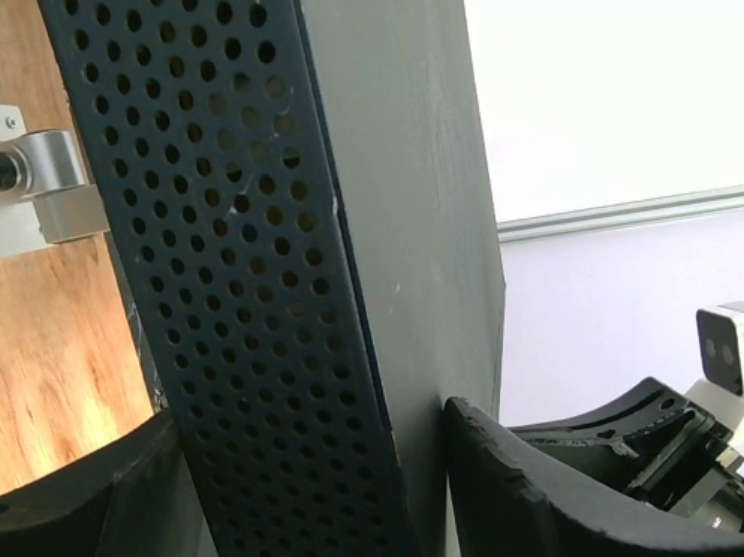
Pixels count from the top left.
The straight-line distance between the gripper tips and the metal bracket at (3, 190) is 30.7cm.
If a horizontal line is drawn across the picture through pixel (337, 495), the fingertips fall above it.
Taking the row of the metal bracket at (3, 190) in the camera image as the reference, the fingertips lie below it.
